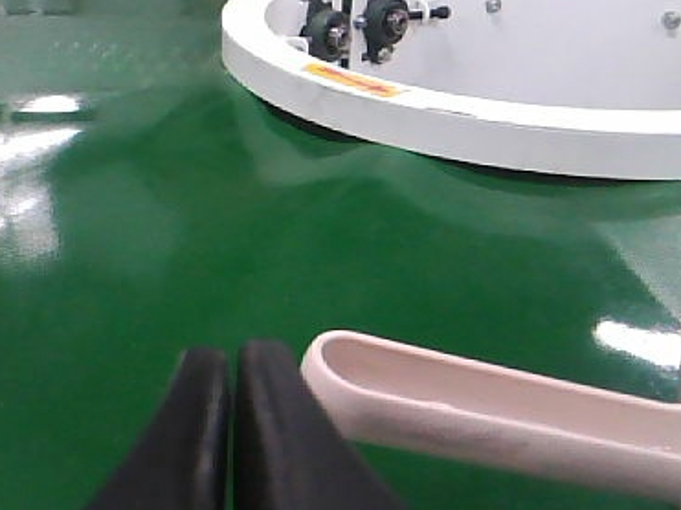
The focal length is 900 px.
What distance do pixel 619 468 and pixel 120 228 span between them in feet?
1.078

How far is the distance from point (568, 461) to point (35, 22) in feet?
2.623

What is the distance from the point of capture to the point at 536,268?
0.496 meters

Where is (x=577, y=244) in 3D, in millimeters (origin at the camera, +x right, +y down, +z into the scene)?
(129, -6, 521)

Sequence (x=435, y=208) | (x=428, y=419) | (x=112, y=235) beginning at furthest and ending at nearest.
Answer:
(x=435, y=208), (x=112, y=235), (x=428, y=419)

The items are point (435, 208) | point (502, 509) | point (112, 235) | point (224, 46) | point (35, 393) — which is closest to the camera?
point (502, 509)

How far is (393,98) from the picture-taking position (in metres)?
0.612

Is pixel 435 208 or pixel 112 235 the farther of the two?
pixel 435 208

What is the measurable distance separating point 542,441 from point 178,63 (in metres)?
0.609

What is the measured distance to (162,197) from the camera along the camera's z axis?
1.804 ft

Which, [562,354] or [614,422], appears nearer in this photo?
[614,422]

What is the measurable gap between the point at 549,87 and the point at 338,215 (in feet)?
2.244

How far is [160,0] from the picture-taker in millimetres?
1003

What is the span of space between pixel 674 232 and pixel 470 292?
14.2 cm

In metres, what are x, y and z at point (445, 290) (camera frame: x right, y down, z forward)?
(0.052, 0.018, 0.472)

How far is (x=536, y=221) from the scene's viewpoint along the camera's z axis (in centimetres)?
54.4

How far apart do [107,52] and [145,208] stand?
0.332 m

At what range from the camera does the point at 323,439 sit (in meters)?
0.097

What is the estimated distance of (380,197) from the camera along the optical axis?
0.563m

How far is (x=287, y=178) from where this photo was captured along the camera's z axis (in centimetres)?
58.3

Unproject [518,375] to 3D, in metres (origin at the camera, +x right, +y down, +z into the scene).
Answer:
(0.050, 0.034, 0.271)

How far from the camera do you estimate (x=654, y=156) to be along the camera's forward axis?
1.915 feet

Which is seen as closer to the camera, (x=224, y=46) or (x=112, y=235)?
(x=112, y=235)
